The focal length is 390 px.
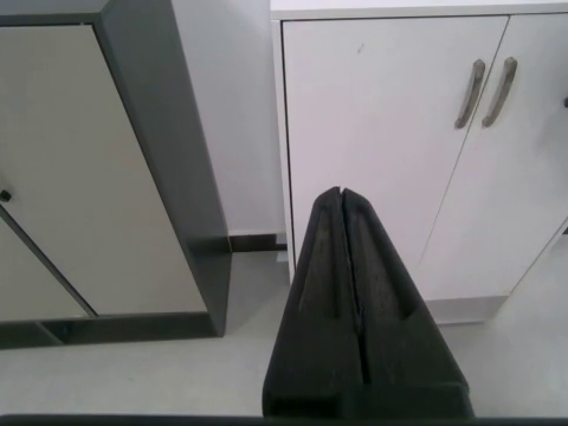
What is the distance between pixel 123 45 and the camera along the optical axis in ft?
1.598

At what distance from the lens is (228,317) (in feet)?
3.538

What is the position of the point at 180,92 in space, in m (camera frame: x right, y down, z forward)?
(-0.186, -0.216, 0.716)

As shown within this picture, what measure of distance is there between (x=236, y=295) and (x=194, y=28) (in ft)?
2.284

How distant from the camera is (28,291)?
831mm

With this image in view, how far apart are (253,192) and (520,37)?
71.7cm

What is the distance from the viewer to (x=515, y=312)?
1.036 metres

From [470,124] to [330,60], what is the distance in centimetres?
22.9

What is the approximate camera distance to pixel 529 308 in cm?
104.3

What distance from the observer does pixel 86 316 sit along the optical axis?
36.02 inches

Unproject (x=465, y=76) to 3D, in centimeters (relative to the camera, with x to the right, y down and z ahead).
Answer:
(22.9, -17.2, 47.6)

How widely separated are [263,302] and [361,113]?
28.39 inches

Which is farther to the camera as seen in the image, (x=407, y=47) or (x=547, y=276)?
(x=547, y=276)

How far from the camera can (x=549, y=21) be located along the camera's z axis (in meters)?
0.426

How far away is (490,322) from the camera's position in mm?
1025

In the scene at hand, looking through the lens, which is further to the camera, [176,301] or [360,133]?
[176,301]

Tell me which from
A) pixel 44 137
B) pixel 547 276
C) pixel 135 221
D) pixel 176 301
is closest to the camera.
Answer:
pixel 44 137

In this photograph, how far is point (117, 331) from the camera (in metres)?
1.028

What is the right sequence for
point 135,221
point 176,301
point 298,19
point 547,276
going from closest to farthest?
point 298,19 → point 135,221 → point 176,301 → point 547,276

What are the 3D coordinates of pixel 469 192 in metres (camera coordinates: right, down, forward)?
(0.314, -0.035, 0.638)

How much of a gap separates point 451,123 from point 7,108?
22.74 inches

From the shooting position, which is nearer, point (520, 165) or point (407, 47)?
point (407, 47)

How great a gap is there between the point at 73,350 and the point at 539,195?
113.6 cm
